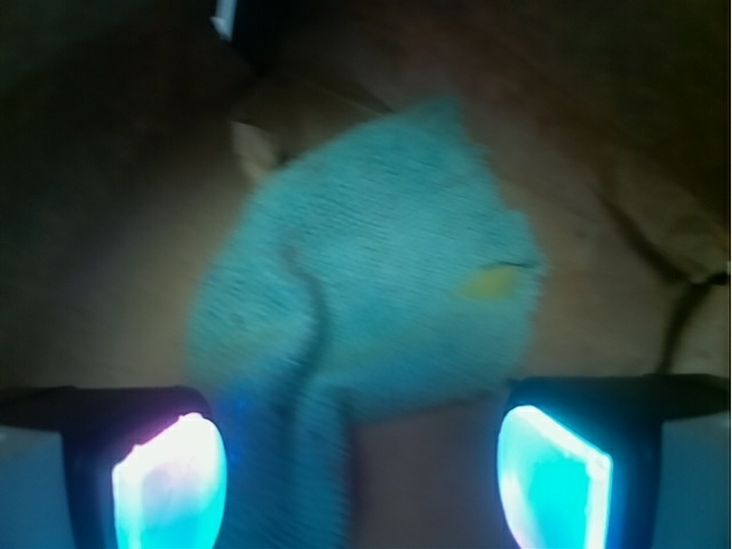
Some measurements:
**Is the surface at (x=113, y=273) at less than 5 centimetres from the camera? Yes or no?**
no

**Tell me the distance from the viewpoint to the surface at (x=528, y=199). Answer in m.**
That's 0.12 metres.

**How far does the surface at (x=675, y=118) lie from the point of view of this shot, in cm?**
Maybe 9 centimetres.

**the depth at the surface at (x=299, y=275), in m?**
The depth is 0.10 metres.

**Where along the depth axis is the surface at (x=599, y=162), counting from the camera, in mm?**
Looks like 112 millimetres.

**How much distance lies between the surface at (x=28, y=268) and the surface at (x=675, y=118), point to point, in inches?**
I get 7 inches.

